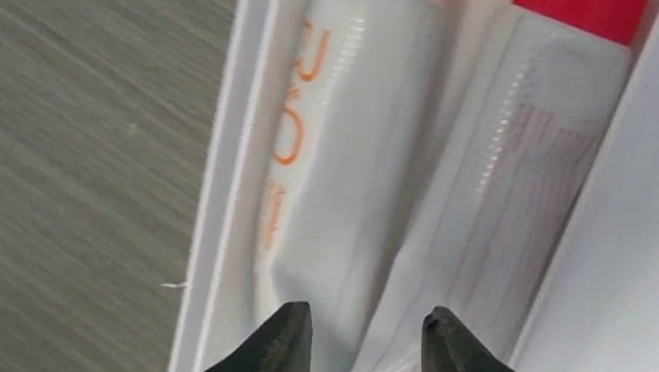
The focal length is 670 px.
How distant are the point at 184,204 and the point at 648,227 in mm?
144

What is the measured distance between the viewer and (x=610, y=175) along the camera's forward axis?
164 millimetres

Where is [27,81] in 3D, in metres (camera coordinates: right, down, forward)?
(-0.106, -0.036, 0.244)

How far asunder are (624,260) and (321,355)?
8.3cm

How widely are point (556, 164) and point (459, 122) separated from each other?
0.95 inches

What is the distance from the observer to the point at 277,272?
0.173 m

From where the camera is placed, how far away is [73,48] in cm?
23.2

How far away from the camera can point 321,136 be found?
0.526 feet

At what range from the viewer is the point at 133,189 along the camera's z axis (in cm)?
23.5

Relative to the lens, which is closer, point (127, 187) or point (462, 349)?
point (462, 349)

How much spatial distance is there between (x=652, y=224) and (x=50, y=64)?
7.81 inches

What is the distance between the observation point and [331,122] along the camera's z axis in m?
0.159

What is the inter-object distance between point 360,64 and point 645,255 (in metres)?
0.087

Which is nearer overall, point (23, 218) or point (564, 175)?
point (564, 175)

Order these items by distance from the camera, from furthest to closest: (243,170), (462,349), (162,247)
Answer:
1. (162,247)
2. (243,170)
3. (462,349)

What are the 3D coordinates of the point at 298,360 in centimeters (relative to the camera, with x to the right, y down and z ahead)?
(-0.5, 3.2, 12.1)

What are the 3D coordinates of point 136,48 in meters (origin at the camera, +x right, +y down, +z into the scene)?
(-0.061, -0.043, 0.221)

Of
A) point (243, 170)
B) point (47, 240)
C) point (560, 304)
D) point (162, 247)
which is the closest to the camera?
point (560, 304)

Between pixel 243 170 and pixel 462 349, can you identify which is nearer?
pixel 462 349

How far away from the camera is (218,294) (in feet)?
0.738

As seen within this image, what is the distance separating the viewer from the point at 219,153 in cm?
21.7

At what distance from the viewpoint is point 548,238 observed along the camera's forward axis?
0.159 meters

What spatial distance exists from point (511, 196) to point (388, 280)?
38 mm
